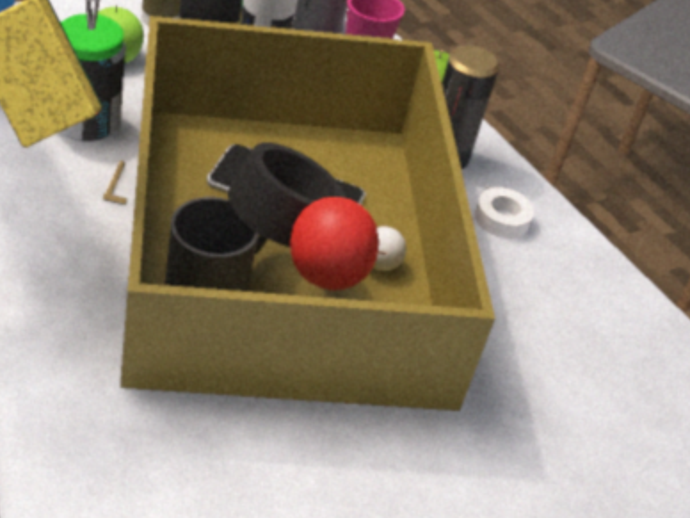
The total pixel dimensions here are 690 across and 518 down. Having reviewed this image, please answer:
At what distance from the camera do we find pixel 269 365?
3.332 ft

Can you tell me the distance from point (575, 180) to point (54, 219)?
1.957m

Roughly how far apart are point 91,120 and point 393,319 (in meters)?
0.431

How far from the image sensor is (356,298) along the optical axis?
115.0 cm

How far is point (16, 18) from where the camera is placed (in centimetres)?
91.0

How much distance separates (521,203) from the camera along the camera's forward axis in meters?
1.272

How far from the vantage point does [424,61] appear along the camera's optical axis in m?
1.270

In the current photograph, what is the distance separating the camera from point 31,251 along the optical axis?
3.674ft

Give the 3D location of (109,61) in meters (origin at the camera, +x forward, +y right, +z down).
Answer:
(1.189, -0.237, -0.199)

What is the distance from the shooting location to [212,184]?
4.013 feet

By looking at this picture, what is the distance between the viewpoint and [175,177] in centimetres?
123.0

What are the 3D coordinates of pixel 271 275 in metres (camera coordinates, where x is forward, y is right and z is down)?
(1.152, -0.071, 0.015)

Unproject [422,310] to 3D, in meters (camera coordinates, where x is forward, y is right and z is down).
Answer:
(0.986, 0.062, 0.042)

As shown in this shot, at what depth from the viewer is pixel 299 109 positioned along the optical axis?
1316mm

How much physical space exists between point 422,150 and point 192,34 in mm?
267
